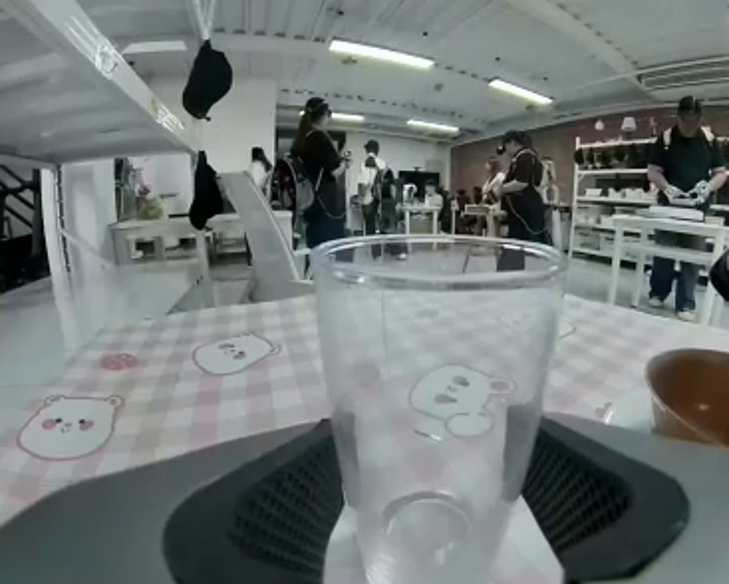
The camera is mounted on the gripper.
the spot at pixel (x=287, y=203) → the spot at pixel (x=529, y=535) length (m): 2.0
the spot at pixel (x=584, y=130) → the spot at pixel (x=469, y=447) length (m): 5.4
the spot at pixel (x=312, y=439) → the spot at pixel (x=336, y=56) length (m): 4.5
